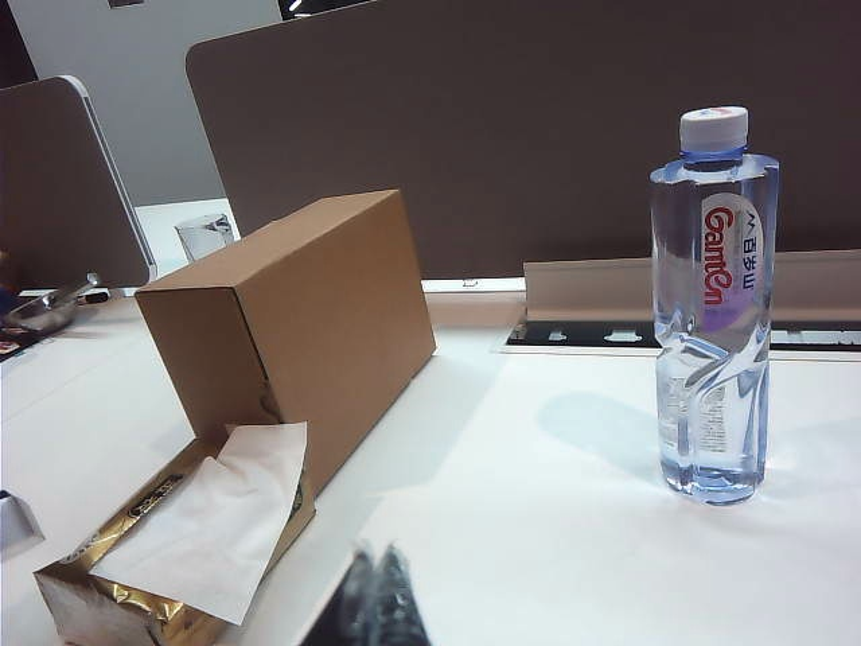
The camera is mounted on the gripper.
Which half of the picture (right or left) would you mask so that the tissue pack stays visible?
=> right
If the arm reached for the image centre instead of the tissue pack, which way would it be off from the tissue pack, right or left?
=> right
